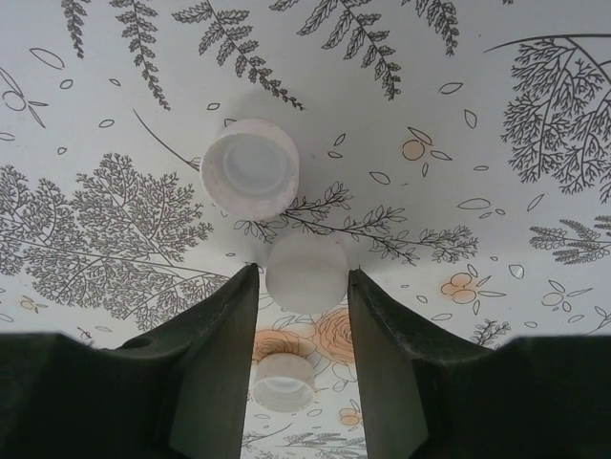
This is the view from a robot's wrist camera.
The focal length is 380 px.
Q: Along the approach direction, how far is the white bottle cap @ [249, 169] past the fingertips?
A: 1.3 centimetres
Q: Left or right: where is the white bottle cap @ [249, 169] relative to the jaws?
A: Left
